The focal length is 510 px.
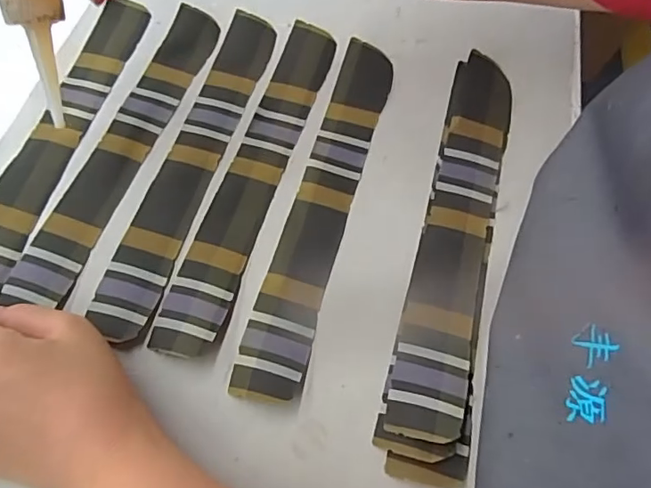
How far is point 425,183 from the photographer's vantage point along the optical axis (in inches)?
13.27

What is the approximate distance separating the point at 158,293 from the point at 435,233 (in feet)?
0.55

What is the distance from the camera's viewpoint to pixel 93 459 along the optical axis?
0.20 metres

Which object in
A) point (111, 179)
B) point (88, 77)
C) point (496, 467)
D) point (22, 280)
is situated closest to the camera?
point (496, 467)

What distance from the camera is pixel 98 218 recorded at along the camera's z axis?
30.4cm

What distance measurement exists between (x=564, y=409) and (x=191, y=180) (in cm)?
23.6

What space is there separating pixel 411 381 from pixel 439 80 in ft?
0.72

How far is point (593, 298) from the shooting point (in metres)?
0.23

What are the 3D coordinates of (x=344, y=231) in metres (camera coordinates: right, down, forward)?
(0.011, -0.008, 0.320)

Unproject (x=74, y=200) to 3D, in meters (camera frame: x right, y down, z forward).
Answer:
(-0.158, -0.027, 0.307)

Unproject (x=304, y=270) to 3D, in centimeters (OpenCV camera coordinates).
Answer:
(-1.3, 1.5, 30.5)

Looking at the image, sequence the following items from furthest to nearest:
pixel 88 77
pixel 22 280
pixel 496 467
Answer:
pixel 88 77, pixel 22 280, pixel 496 467

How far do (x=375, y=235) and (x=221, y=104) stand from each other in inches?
5.62

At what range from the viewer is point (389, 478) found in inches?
10.15

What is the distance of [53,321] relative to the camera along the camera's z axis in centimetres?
24.0

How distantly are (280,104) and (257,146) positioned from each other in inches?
1.51

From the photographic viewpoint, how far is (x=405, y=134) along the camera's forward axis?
0.35 m

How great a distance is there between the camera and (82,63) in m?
0.36

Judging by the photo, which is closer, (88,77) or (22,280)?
(22,280)

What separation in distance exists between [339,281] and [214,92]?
0.17m

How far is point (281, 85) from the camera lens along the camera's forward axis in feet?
1.20

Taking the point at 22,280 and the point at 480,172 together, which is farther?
the point at 480,172

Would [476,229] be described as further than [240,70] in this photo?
No
